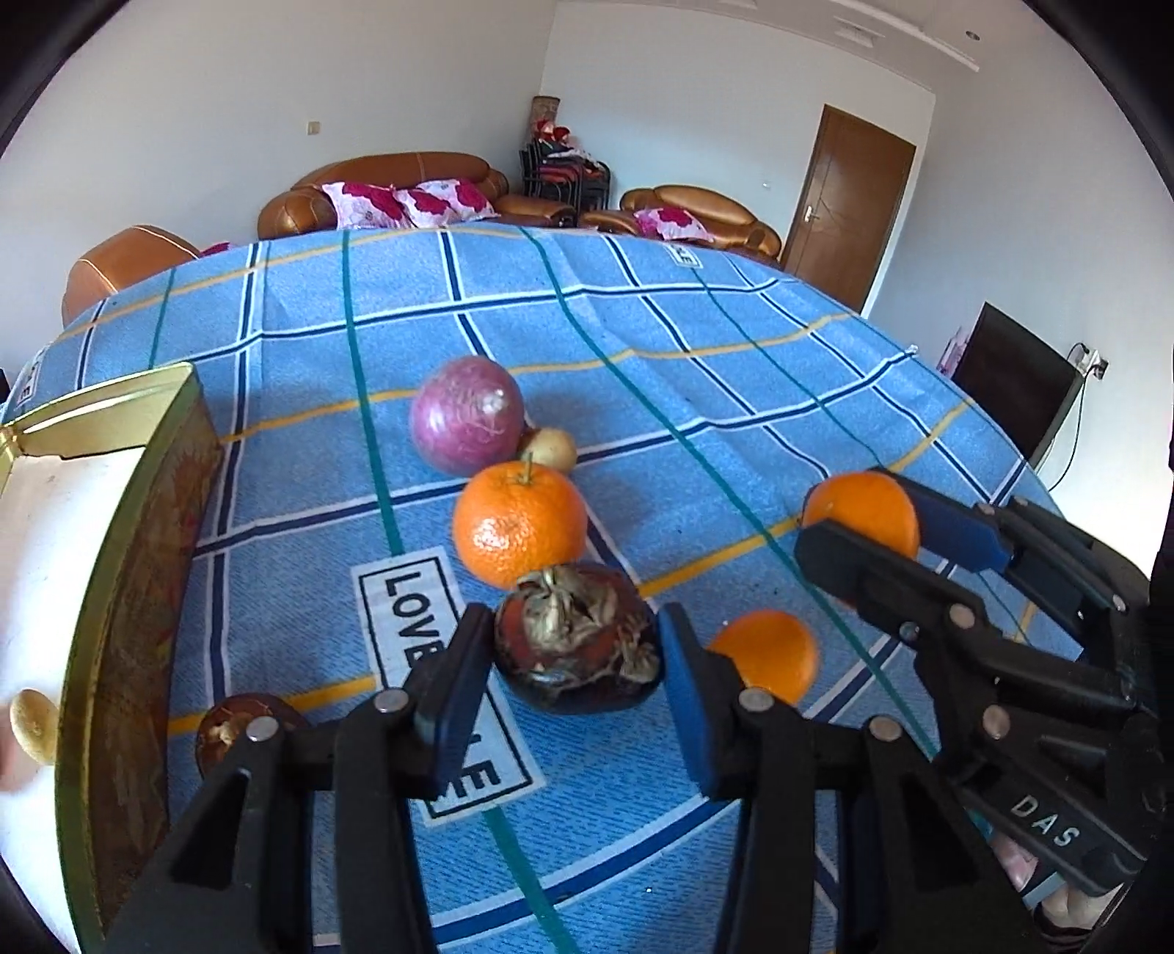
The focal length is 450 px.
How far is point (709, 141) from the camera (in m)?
2.800
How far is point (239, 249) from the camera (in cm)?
23.7
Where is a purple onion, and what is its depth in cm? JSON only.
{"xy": [465, 414], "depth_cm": 16.4}
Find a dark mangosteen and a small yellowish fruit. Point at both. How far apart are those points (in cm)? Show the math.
Dark mangosteen: pixel (576, 645), depth ≈ 9.9 cm
Small yellowish fruit: pixel (551, 448), depth ≈ 18.9 cm
Gap in the image plane ≈ 5.6 cm
Depth gap = 18.9 - 9.9 = 9.0 cm
Straight-line distance = √(gap in the image plane² + depth gap²) = √(5.6² + 9.0²) = 10.6 cm
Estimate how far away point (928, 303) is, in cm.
252.3
